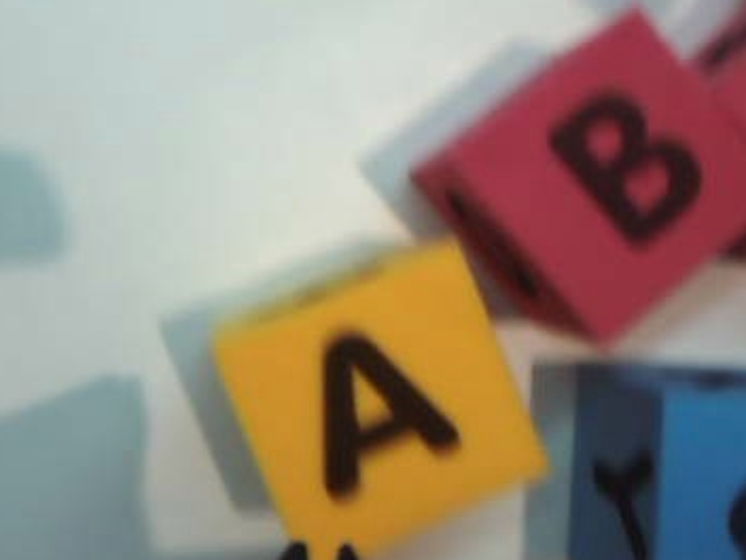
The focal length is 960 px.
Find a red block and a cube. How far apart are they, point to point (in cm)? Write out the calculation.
Red block: pixel (609, 175), depth ≈ 18.8 cm
Cube: pixel (730, 512), depth ≈ 18.6 cm
Gap in the image plane ≈ 6.9 cm
Depth gap = 18.8 - 18.6 = 0.2 cm
Distance = sqrt(gap in the image plane^2 + depth gap^2) = sqrt(6.9^2 + 0.2^2) = 6.9 cm
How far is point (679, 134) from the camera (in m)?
0.19
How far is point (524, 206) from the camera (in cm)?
18.5
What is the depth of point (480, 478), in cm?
17.9
